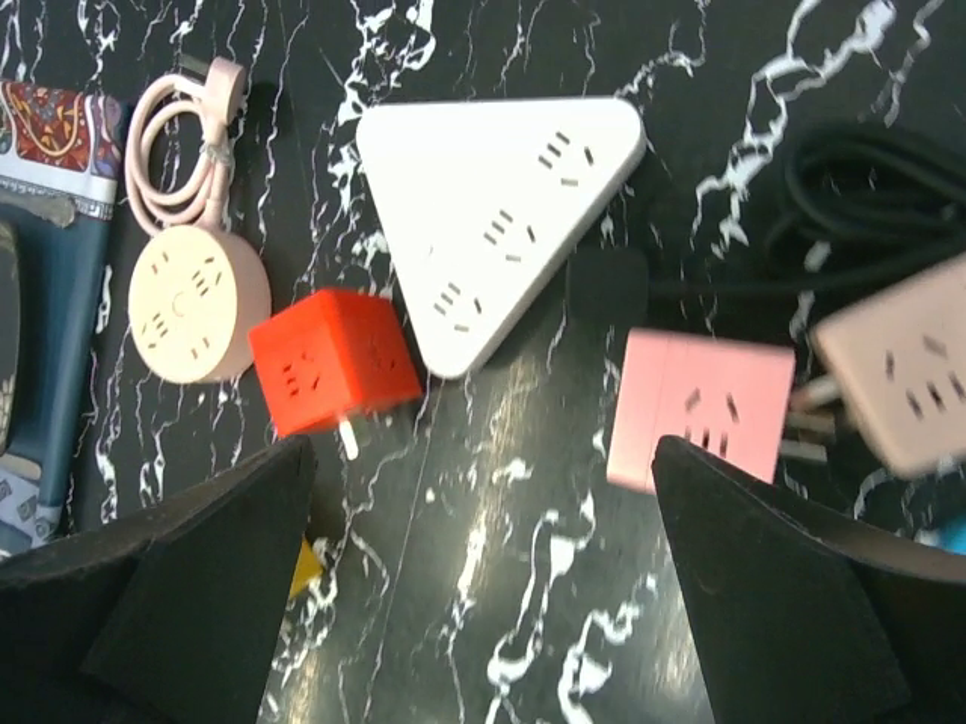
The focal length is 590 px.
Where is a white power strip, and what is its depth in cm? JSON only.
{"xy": [488, 187], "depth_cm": 26.9}
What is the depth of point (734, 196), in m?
0.262
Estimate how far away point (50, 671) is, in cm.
6.1
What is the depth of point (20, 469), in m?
0.494
